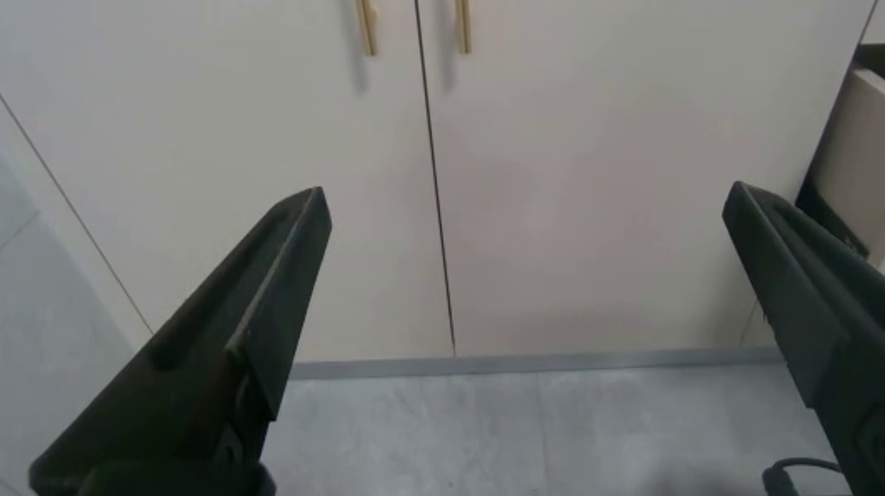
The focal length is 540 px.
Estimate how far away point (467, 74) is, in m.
0.490
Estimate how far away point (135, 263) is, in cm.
60.8
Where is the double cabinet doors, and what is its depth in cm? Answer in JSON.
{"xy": [442, 137], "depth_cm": 52.9}
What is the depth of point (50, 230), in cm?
56.8
